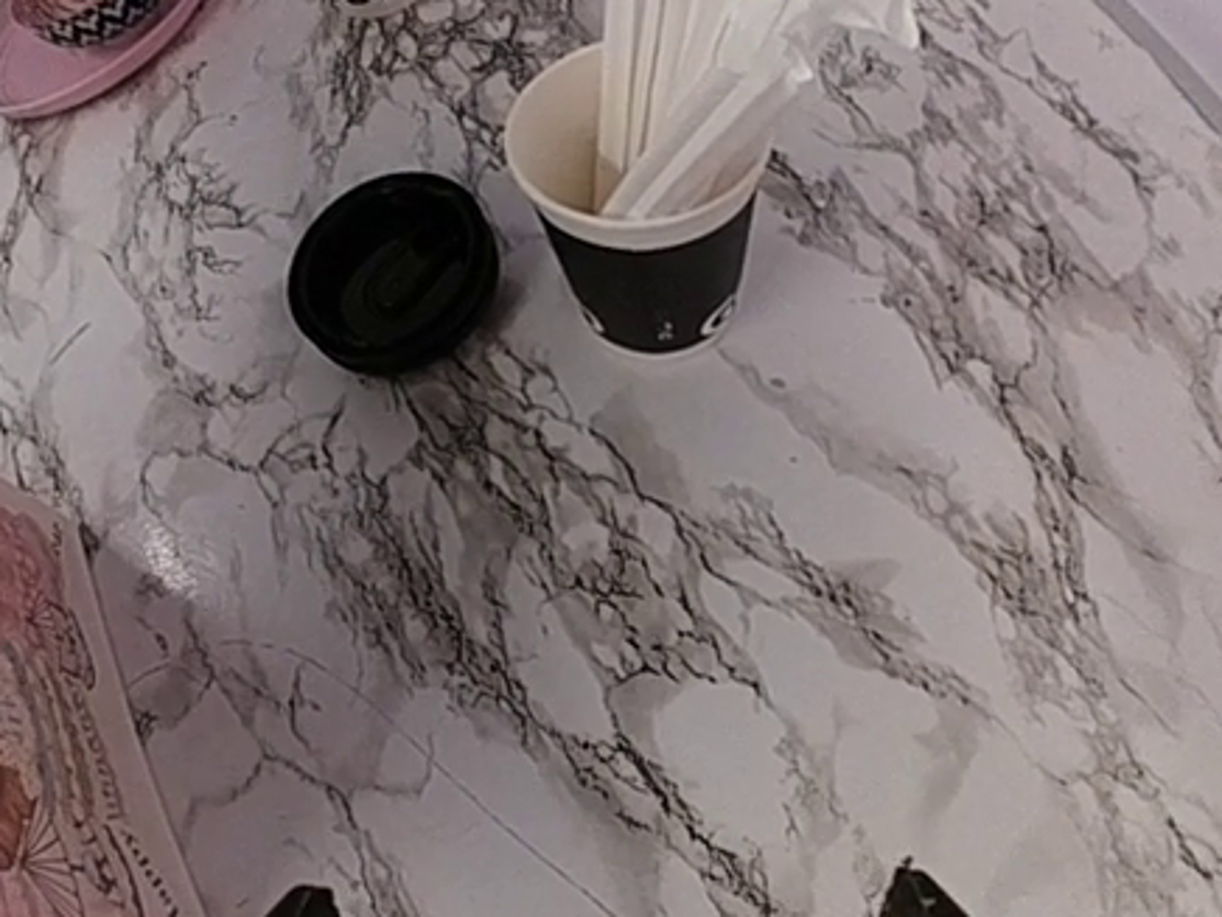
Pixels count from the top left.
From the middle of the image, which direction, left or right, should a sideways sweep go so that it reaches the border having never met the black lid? right
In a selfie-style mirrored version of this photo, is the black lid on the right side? yes
